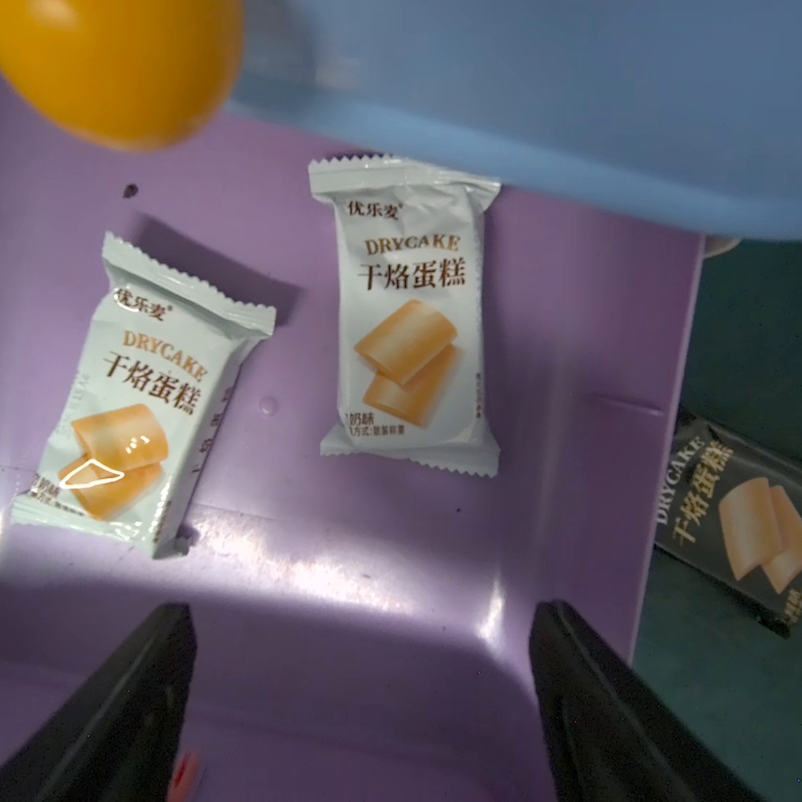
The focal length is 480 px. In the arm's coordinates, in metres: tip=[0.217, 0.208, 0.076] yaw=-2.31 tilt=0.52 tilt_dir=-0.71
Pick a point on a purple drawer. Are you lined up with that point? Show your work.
Purple drawer: pixel (363, 576)
Spot straight below the gripper: (359, 543)
Error right in the picture ≈ 0.002 m
Error up in the picture ≈ -0.011 m
Picture right, in the arm's axes = (cos(yaw), sin(yaw)) = (cos(-2.31), sin(-2.31)) = (-0.674, -0.739)
Picture up, in the arm's axes = (-sin(yaw), cos(yaw)) = (0.739, -0.674)
Move = error right × picture right + error up × picture up = 0.002 × (-0.674, -0.739) + (-0.011) × (0.739, -0.674) = (-0.009, 0.006) m
Goal = tip + move = (0.217, 0.208) + (-0.009, 0.006) = (0.208, 0.214) m
Length of the move = √((-0.009)² + 0.006²) = 0.011 m
Lined up (within 0.02 m)? 0.011 < 0.02, so yes
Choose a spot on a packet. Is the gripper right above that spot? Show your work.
Packet: pixel (172, 337)
Spot straight below the gripper: (359, 543)
Error right in the picture ≈ -0.057 m
Error up in the picture ≈ 0.061 m
Picture right, in the arm's axes = (cos(yaw), sin(yaw)) = (cos(-2.31), sin(-2.31)) = (-0.674, -0.739)
Picture up, in the arm's axes = (-sin(yaw), cos(yaw)) = (0.739, -0.674)
Move = error right × picture right + error up × picture up = -0.057 × (-0.674, -0.739) + 0.061 × (0.739, -0.674) = (0.083, 0.001) m
Goal = tip + move = (0.217, 0.208) + (0.083, 0.001) = (0.300, 0.209) m
Length of the move = √(0.083² + 0.001²) = 0.083 m
Lined up (within 0.02 m)? 0.083 ≥ 0.02, so no
